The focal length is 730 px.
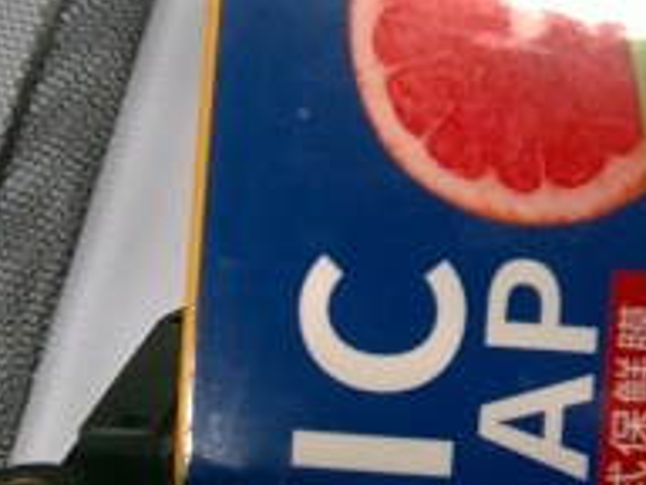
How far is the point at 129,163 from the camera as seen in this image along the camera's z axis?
0.767 ft

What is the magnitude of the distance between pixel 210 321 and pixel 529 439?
3.2 centimetres

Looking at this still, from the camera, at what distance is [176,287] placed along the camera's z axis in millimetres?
223

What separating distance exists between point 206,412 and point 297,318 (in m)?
0.01

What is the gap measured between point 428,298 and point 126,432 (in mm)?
34

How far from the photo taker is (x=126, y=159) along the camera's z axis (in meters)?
0.23

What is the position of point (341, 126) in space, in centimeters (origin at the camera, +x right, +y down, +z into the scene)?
(0.2, -1.1, 7.0)

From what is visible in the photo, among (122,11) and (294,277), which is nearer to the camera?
(294,277)

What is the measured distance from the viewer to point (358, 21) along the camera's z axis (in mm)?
71

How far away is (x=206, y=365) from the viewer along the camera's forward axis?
70 mm

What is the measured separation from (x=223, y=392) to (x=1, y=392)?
6.33 inches

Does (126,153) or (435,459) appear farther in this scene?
(126,153)

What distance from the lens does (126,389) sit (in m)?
0.08

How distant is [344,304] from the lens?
0.07m

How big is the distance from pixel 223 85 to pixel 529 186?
0.03 meters

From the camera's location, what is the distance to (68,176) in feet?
0.70

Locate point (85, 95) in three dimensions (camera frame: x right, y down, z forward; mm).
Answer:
(-66, -40, 211)

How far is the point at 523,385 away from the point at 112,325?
0.18 metres

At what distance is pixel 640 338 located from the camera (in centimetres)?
6.5

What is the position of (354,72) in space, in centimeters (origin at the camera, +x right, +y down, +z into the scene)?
(0.3, -1.6, 7.0)

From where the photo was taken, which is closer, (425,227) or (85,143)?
(425,227)
